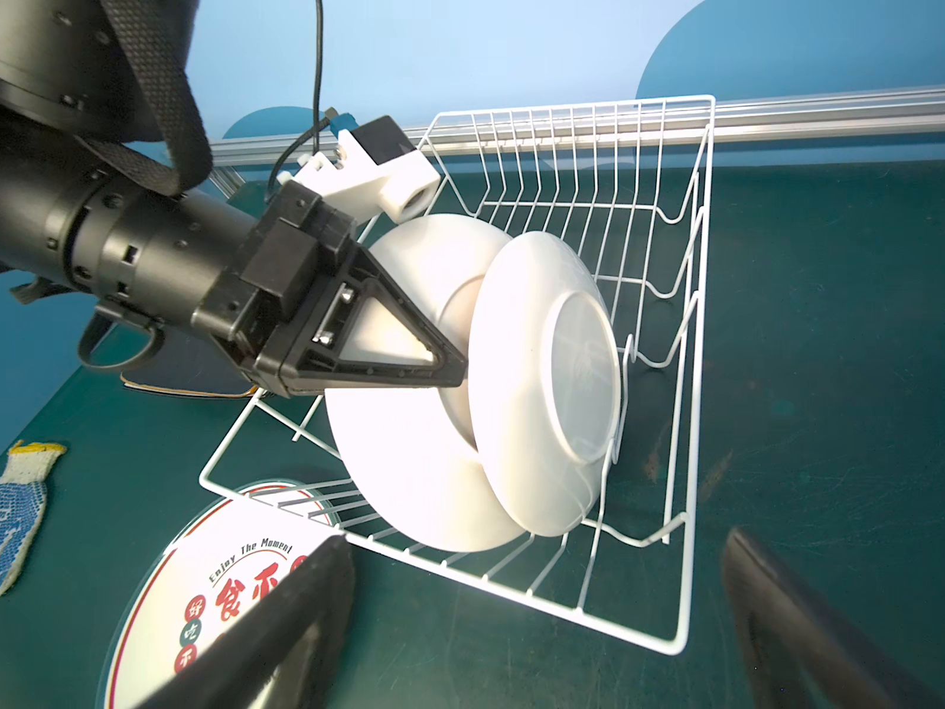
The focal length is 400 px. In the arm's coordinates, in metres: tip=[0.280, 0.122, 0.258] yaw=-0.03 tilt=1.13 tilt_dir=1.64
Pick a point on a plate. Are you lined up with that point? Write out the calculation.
Plate: pixel (543, 343)
Going straight down, the gripper lands at: (594, 614)
Gap right in the image: about -0.008 m
Gap up in the image: about 0.121 m
Image right, in the arm's axes = (cos(yaw), sin(yaw)) = (cos(-0.03), sin(-0.03)) = (1.000, -0.030)
Image up, in the arm's axes = (-sin(yaw), cos(yaw)) = (0.030, 1.000)
Move = gap right * image right + gap up * image up = -0.008 * (1.000, -0.030) + 0.121 * (0.030, 1.000) = (-0.004, 0.121) m
New position = tip + move = (0.280, 0.122) + (-0.004, 0.121) = (0.276, 0.243) m
Length of the move = sqrt((-0.004)^2 + 0.121^2) = 0.121 m
Lined up (within 0.02 m)? 0.121 >= 0.02, so no
